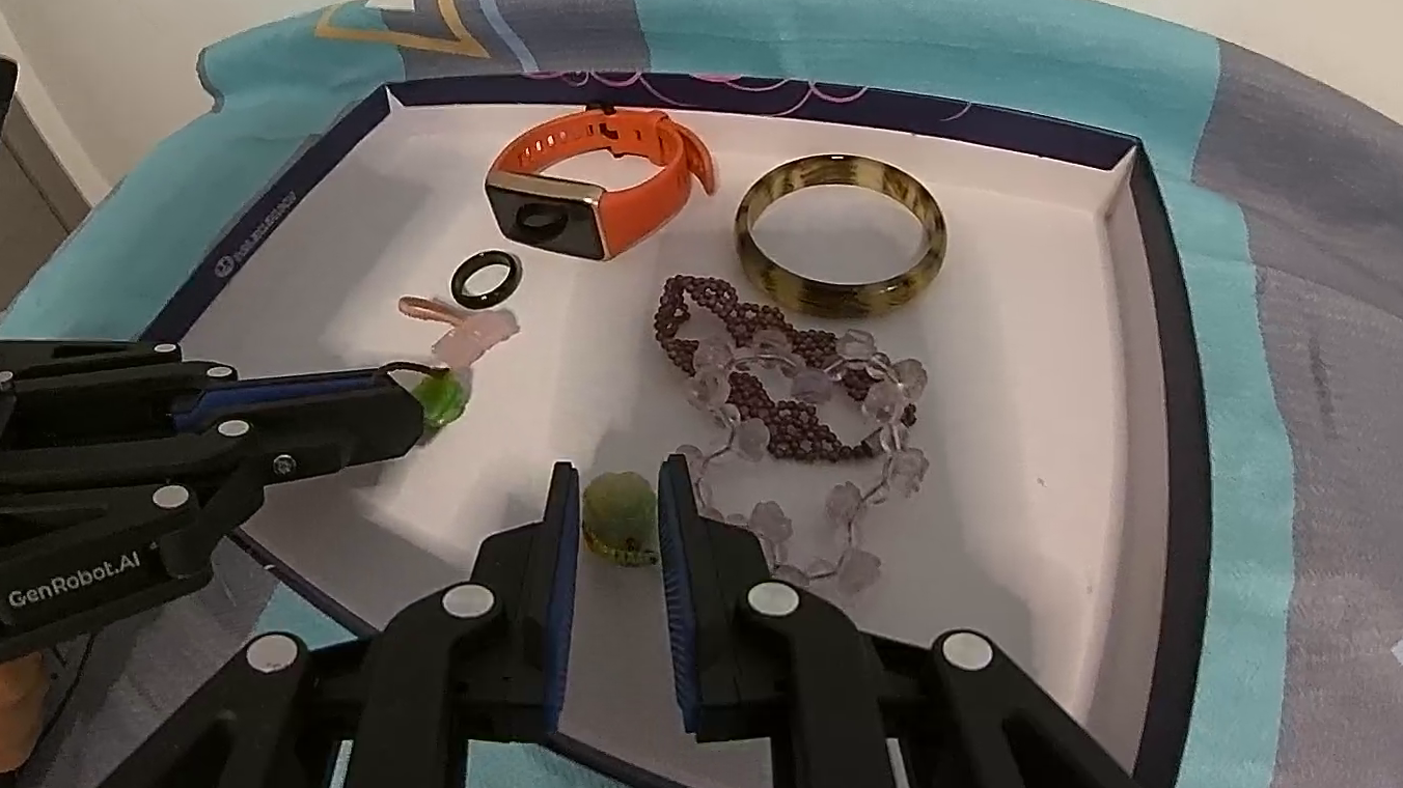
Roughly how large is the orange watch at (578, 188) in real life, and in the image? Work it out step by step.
Physical size ≈ 7.0 cm
Edges: (500, 228), (692, 132)
Size in pixels = √((692 − 500)² + (228 − 132)²) = 215 px
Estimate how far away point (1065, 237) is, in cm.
15.6
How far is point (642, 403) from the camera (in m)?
0.157
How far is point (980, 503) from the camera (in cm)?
11.9
